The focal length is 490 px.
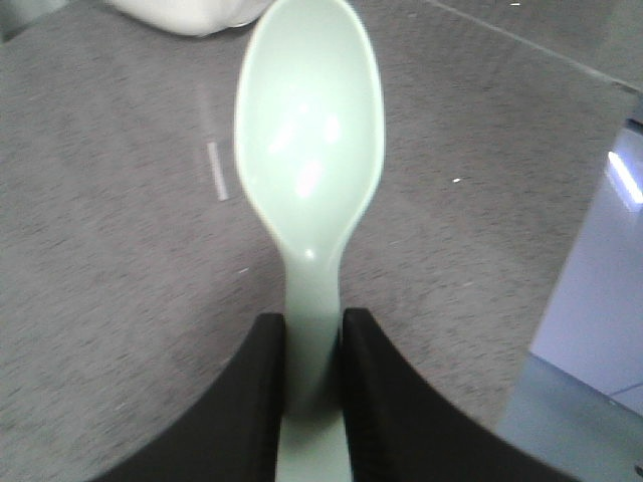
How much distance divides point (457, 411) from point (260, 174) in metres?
0.08

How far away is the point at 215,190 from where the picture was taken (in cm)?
48.5

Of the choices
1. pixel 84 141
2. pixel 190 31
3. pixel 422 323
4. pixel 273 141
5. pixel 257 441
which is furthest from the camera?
pixel 190 31

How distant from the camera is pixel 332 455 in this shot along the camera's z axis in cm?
11.6

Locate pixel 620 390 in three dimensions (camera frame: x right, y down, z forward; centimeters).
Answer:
(65.6, 35.8, 105.9)

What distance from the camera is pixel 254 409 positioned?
0.253 feet

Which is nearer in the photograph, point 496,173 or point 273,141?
point 273,141

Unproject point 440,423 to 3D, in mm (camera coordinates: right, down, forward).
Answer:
(19, 30, 73)

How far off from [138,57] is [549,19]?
0.53 meters

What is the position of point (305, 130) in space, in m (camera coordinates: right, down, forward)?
(-0.001, -0.026, 0.142)

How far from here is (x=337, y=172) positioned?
140 mm

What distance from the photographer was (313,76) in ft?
0.47

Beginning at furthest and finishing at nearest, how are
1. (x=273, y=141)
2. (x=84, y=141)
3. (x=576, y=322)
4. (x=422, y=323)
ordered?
(x=576, y=322), (x=84, y=141), (x=422, y=323), (x=273, y=141)

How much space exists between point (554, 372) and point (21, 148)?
48.81 inches

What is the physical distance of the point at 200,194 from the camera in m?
0.48

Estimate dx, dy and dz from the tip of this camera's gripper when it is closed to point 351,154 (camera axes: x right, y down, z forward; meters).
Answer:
(0.012, -0.049, 0.019)

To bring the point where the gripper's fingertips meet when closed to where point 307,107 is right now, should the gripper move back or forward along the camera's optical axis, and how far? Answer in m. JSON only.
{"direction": "forward", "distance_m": 0.022}

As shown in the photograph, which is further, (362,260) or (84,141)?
(84,141)

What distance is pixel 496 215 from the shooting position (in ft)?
1.62

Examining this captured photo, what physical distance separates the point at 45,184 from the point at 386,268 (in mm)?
328

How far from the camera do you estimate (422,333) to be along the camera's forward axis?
0.43m

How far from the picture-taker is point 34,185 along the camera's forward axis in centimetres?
47.1

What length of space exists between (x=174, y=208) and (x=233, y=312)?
0.398ft

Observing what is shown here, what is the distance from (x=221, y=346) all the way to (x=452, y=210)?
0.26 meters

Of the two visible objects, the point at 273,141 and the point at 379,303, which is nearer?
the point at 273,141

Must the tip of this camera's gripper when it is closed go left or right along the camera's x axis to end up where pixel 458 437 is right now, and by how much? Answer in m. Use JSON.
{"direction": "right", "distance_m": 0.020}

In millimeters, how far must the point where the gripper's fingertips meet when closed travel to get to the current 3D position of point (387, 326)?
320
